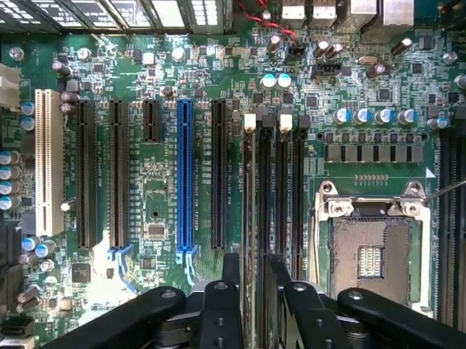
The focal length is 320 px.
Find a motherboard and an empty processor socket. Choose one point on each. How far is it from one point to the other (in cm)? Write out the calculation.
Motherboard: at (167, 211), depth ≈ 19.9 cm
Empty processor socket: at (370, 256), depth ≈ 19.8 cm
Gap in the image plane ≈ 13.1 cm
Depth gap = 19.9 - 19.8 = 0.1 cm
Total distance = √(gap in the image plane² + depth gap²) = √(13.1² + 0.1²) = 13.1 cm
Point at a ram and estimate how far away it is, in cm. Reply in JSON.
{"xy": [253, 211], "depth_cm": 19.7}
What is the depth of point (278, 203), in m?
0.197
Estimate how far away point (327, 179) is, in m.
0.199
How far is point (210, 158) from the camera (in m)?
0.198
